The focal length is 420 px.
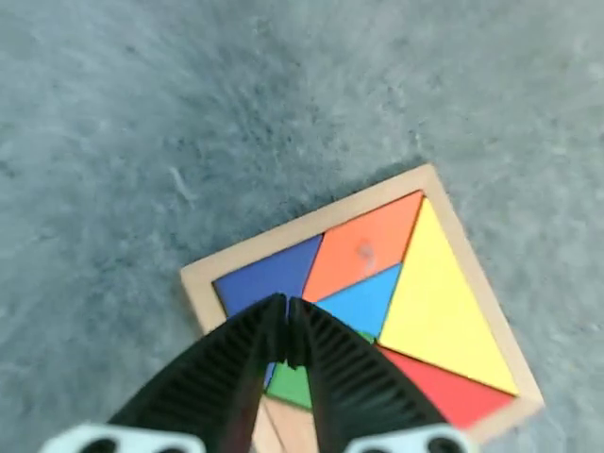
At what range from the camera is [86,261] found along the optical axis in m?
0.171

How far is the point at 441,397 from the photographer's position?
0.594 feet

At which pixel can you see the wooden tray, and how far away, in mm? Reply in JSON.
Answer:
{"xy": [308, 224], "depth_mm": 182}

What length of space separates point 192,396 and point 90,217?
0.117 meters

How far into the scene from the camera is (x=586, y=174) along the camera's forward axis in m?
0.221

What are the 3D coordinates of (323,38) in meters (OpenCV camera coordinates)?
(0.005, -0.090, 0.203)

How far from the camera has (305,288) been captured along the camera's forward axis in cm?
17.7

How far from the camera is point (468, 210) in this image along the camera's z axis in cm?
20.6

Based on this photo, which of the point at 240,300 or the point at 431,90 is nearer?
the point at 240,300

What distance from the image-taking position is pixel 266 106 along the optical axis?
0.635ft

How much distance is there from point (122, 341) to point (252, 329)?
0.087 m

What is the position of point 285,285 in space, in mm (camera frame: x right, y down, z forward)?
(-11, 24, 176)

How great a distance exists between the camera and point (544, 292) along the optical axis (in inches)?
8.18

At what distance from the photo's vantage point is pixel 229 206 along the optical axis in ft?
0.607

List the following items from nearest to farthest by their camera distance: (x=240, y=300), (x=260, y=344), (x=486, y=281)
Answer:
(x=260, y=344) → (x=240, y=300) → (x=486, y=281)

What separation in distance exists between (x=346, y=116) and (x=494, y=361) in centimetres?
12.9

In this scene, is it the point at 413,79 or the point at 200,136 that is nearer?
the point at 200,136
